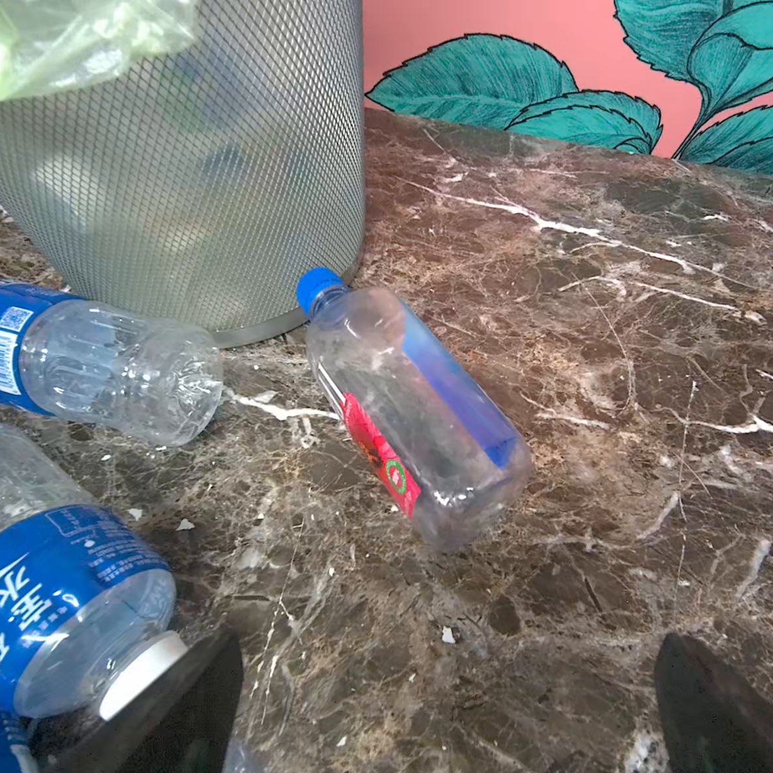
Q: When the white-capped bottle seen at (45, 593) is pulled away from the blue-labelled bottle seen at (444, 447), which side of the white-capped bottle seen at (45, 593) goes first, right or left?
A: Left.
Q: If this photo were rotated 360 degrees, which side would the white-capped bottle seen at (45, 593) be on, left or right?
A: Left.
